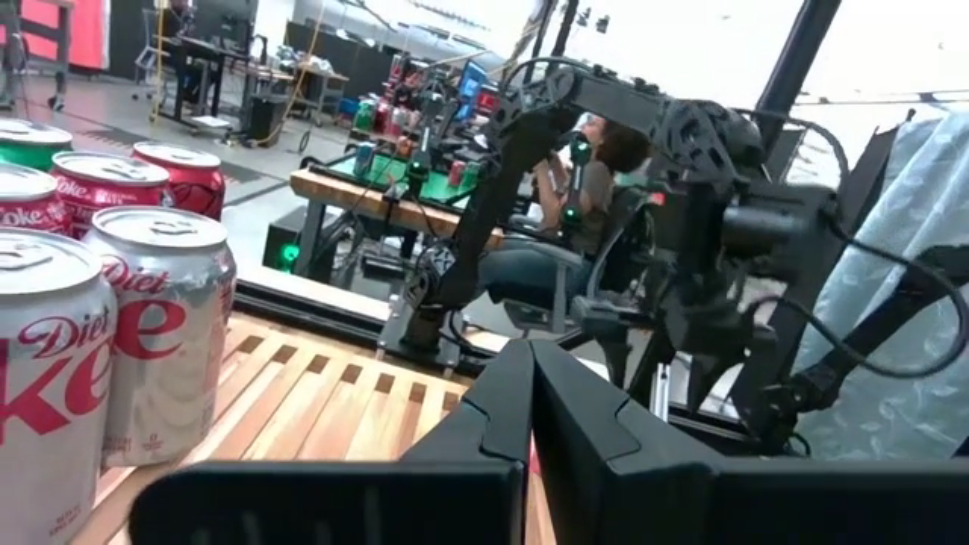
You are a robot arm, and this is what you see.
Input: A robot ignoring depth compares the image sizes of the red-and-white can at pixel (159, 244) and the red can at pixel (193, 167). Would it overestimate or underestimate the true size of the red-and-white can at pixel (159, 244) relative to the red can at pixel (193, 167)?
Output: overestimate
Input: If I draw an arrow from the gripper to the red-and-white can at pixel (159, 244), does it point right or left?
Output: left
Input: Would it be a mistake to say the red can at pixel (193, 167) is farther from the camera than the red-and-white can at pixel (159, 244)?
Output: no
Input: After flipping this image so top swaps with bottom, is the red-and-white can at pixel (159, 244) on the left or right?
Output: left
